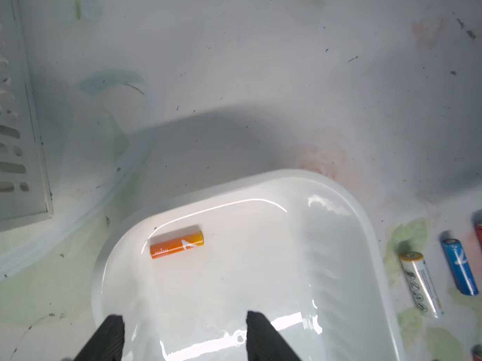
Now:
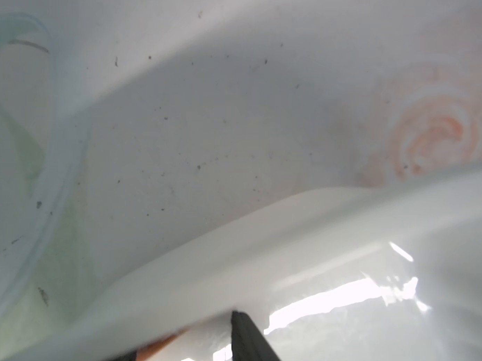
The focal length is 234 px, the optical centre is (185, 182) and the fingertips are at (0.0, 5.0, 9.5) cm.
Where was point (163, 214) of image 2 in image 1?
[186, 187]
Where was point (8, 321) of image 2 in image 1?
[81, 233]
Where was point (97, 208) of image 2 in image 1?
[151, 177]
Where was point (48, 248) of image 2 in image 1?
[117, 194]
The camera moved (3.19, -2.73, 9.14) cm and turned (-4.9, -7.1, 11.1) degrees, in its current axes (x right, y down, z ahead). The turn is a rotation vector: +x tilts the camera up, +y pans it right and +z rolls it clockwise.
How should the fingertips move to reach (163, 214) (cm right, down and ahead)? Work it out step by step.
In image 1: (186, 187)
Lens distortion: small
Corrected for the turn = (186, 187) rotated by (4.9, 7.1, -11.1) degrees = (214, 164)
Shift in x = 214 - 163 = 51 px
Pixels from centre = 214 - 185 = 29 px
Depth = (focal length * move right - pixels from centre * move ahead) / shift = (234 * 3.19 - 29 * 9.14) / 51 = (746.46 - 265.06) / 51 = 481.4 / 51 = 9.4 cm
Right of the camera = (x - centre x) * depth / focal length = (163 - 185) * 9.4 / 234 = -0.9 cm
Down from the camera = (y - centre y) * depth / focal length = (214 - 182) * 9.4 / 234 = 1.3 cm
Offset = (right, down, depth) - fingertips = (-0.9, 1.3, 9.4) - (0.0, 5.0, 9.5) = (-0.9, -3.7, -0.1) cm
Between the fingers? no
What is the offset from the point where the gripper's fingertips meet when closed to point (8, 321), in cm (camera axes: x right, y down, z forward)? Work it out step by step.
In image 1: (81, 233)
Lens distortion: small
Corrected for the turn = (81, 233) rotated by (4.9, 7.1, -11.1) degrees = (124, 226)
Shift in x = 124 - 8 = 116 px
Pixels from centre = 124 - 185 = -61 px
Depth = (focal length * move right - pixels from centre * move ahead) / shift = (234 * 3.19 - (-61) * 9.14) / 116 = (746.46 - (-557.54)) / 116 = 1304 / 116 = 11.2 cm
Right of the camera ~ -8.4 cm
Down from the camera ~ 6.2 cm
Offset = (right, down, depth) - fingertips = (-8.4, 6.2, 11.2) - (0.0, 5.0, 9.5) = (-8.4, 1.2, 1.7) cm
Between the fingers? no
